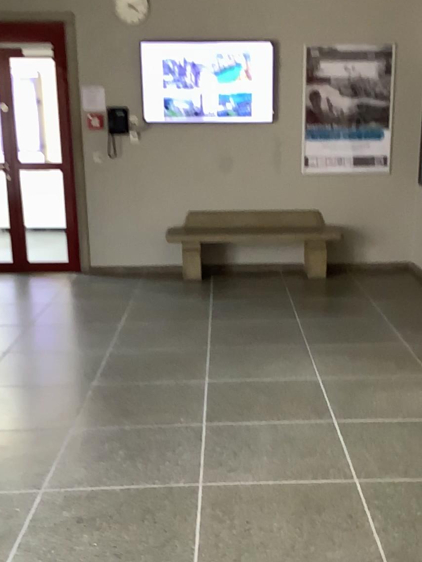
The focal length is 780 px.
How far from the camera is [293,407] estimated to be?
13.9ft

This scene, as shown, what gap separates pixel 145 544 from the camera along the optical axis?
2.95 m

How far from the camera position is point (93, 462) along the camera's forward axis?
3.64 m

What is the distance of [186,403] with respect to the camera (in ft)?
14.2

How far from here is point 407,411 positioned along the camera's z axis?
4160mm

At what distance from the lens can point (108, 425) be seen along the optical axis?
4.06 meters

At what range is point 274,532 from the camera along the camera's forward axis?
9.84 ft
